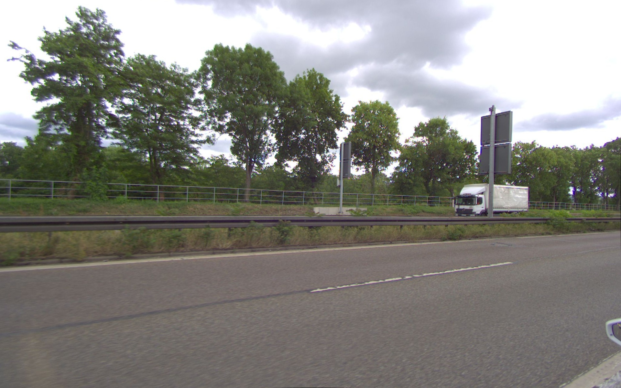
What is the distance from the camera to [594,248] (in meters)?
10.5

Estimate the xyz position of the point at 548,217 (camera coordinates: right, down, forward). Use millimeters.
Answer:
(13332, 1125, 18040)

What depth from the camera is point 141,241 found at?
7826 millimetres

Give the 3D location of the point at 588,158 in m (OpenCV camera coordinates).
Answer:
(56.36, -7.40, 65.23)

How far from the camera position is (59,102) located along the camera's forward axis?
2339 centimetres

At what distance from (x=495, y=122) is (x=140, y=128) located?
27.8m

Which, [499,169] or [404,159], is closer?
[499,169]

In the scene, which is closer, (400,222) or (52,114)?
(400,222)

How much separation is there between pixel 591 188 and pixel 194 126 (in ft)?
274

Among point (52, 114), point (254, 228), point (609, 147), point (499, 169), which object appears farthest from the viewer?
point (609, 147)

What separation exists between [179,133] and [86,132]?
667 cm

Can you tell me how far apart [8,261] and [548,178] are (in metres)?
71.3

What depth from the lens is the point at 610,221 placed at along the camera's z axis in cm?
2255

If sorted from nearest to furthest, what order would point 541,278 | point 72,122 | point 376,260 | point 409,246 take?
point 541,278, point 376,260, point 409,246, point 72,122

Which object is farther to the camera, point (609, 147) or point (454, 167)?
point (609, 147)

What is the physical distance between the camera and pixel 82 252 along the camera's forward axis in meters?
6.77

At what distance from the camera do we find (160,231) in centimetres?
858

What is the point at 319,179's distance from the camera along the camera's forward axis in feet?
123

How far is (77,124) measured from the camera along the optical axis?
2411 cm

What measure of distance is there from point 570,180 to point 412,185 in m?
46.0

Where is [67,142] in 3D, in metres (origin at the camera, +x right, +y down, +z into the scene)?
(-17.74, -3.77, 23.05)

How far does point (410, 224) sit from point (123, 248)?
31.6 feet

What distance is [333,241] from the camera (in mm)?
10103
